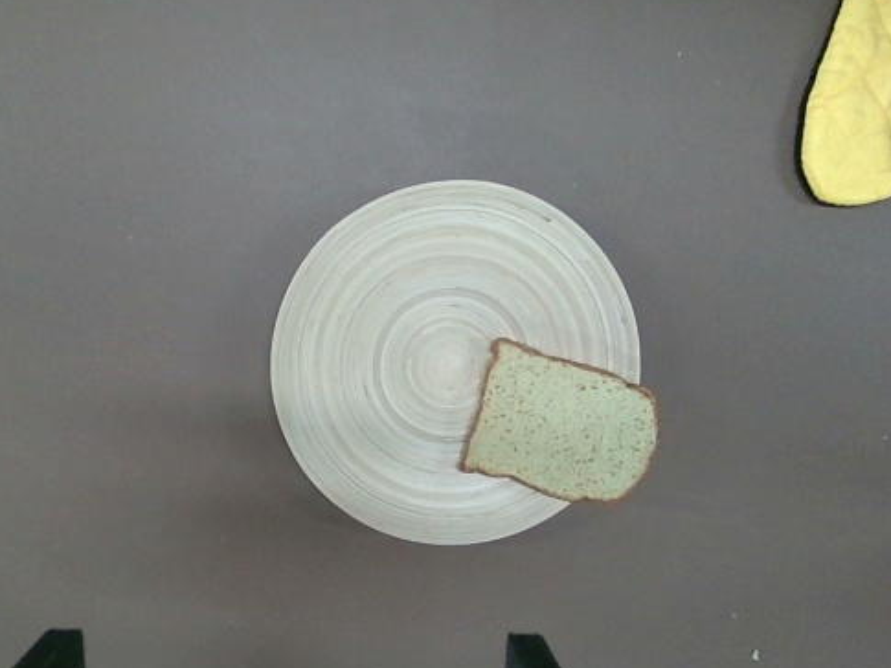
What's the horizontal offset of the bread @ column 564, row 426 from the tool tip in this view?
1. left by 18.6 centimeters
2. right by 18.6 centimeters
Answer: 2. right by 18.6 centimeters
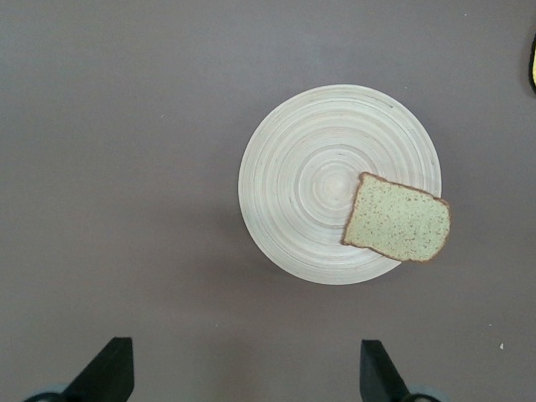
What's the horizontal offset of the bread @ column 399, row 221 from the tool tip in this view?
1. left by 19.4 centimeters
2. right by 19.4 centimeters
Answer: 2. right by 19.4 centimeters
